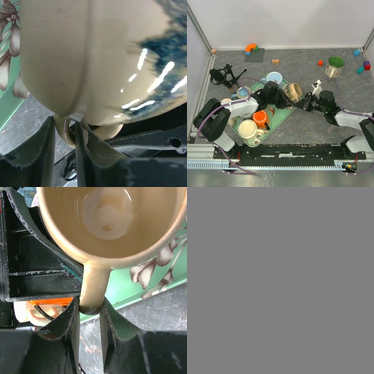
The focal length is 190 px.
how far away is the surface at [152, 170] from the camera in this shot
Report lengths in inches. I'd say 1.3in.
how far away is the handle located at [68, 133] from the camera in this shot
Report lengths in inches. I'd say 5.0in.
how far away is the surface at [183, 118] from the camera in this shot
Report lengths in inches. I'd say 7.0in.
how far away is the surface at [24, 183] from the camera in this shot
Report lengths in inches. I'd say 1.7in.
